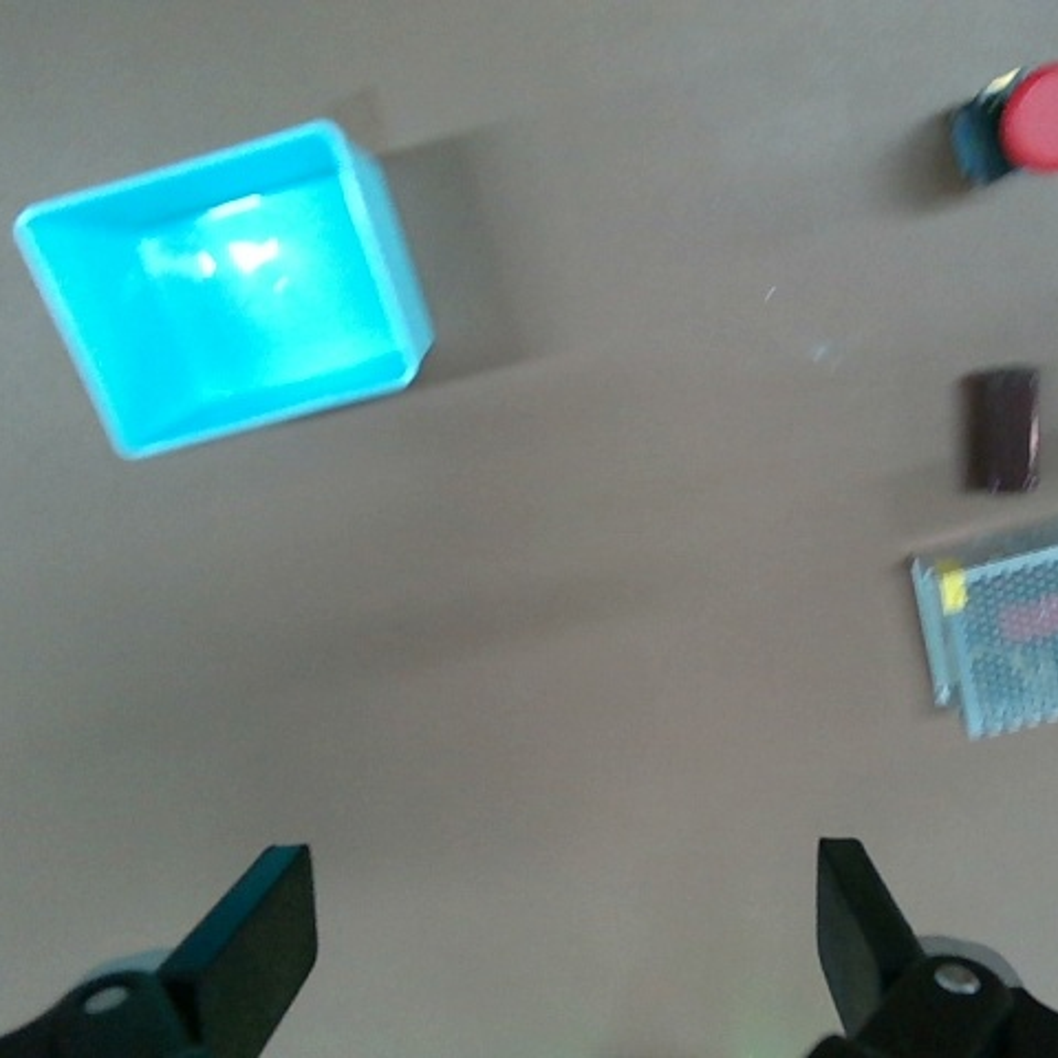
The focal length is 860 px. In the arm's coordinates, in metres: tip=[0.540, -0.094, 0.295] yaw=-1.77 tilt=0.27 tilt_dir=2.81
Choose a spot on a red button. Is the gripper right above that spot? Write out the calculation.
Red button: at (1052, 115)
Going straight down, the gripper lands at: (623, 453)
Gap right in the image ≈ 0.173 m
Gap up in the image ≈ 0.151 m
Image right, in the arm's axes = (cos(yaw), sin(yaw)) = (cos(-1.77), sin(-1.77)) = (-0.198, -0.980)
Image up, in the arm's axes = (-sin(yaw), cos(yaw)) = (0.980, -0.198)
Move = gap right × image right + gap up × image up = 0.173 × (-0.198, -0.980) + 0.151 × (0.980, -0.198) = (0.114, -0.199) m
Goal = tip + move = (0.540, -0.094) + (0.114, -0.199) = (0.654, -0.293) m
Distance to move = √(0.114² + (-0.199)²) = 0.229 m
Lined up (within 0.02 m)? 0.229 ≥ 0.02, so no
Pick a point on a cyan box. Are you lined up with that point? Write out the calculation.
Cyan box: at (221, 289)
Going straight down, the gripper lands at: (623, 453)
Gap right in the image ≈ -0.202 m
Gap up in the image ≈ 0.089 m
Image right, in the arm's axes = (cos(yaw), sin(yaw)) = (cos(-1.77), sin(-1.77)) = (-0.198, -0.980)
Image up, in the arm's axes = (-sin(yaw), cos(yaw)) = (0.980, -0.198)
Move = gap right × image right + gap up × image up = -0.202 × (-0.198, -0.980) + 0.089 × (0.980, -0.198) = (0.127, 0.180) m
Goal = tip + move = (0.540, -0.094) + (0.127, 0.180) = (0.667, 0.086) m
Distance to move = √(0.127² + 0.180²) = 0.220 m
Lined up (within 0.02 m)? 0.220 ≥ 0.02, so no
